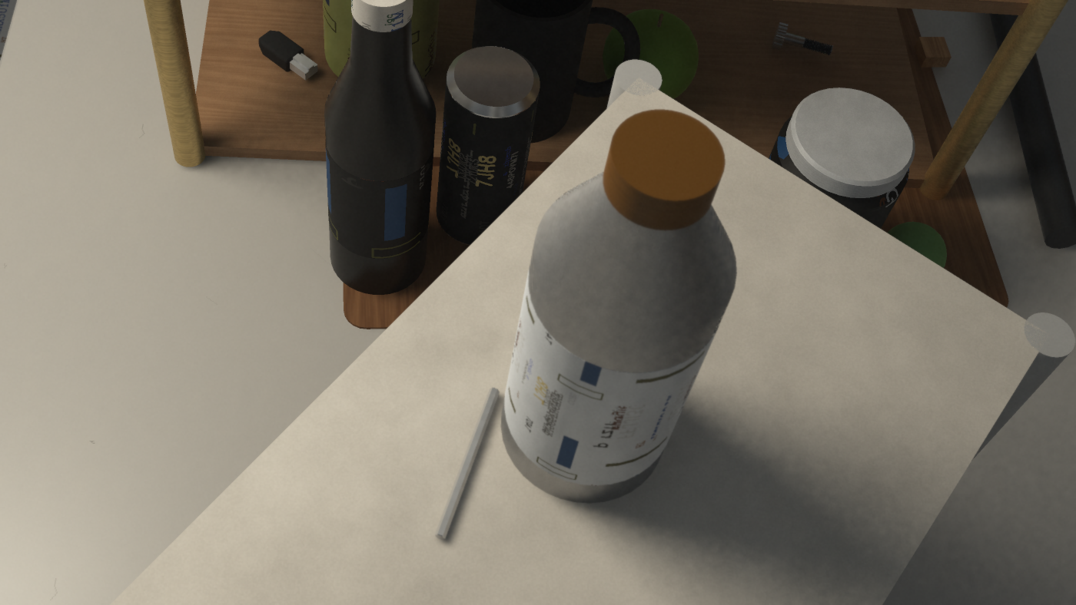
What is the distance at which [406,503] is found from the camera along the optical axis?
442 millimetres

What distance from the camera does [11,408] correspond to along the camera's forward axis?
737mm

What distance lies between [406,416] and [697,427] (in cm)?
10.5

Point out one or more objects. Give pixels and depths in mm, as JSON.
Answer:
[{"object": "plug", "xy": [287, 54], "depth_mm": 869}, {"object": "block", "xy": [932, 51], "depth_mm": 955}]

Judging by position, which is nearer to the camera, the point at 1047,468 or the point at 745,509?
the point at 745,509

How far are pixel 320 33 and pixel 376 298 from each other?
214 millimetres

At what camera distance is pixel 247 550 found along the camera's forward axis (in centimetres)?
42.7

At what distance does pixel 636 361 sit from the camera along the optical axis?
0.366 meters

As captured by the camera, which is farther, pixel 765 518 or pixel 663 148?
pixel 765 518

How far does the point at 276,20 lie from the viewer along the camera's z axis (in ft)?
2.954

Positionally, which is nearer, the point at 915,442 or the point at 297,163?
the point at 915,442

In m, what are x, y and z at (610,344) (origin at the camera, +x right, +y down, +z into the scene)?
(0.020, 0.012, 0.360)

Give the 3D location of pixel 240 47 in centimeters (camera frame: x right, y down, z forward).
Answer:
(-20.3, -17.4, 88.4)

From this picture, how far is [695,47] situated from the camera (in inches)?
34.11

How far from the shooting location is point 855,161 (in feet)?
2.382

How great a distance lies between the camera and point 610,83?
0.851 meters

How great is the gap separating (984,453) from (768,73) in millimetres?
308

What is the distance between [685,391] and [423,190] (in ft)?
1.183
